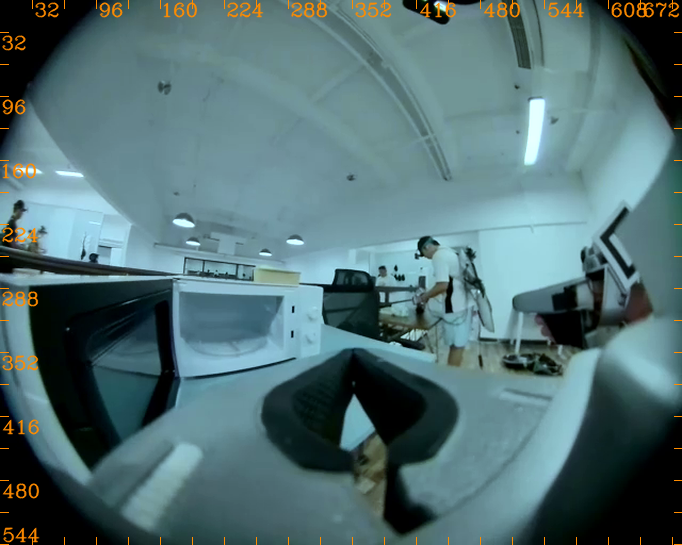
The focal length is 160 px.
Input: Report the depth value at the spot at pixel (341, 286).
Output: 1.2 m.
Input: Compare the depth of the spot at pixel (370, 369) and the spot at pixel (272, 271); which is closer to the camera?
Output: The spot at pixel (370, 369).
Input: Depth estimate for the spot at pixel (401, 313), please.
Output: 1.5 m.
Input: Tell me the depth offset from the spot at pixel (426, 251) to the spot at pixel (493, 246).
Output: 0.9 m.
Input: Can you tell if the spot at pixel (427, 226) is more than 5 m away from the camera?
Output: No.
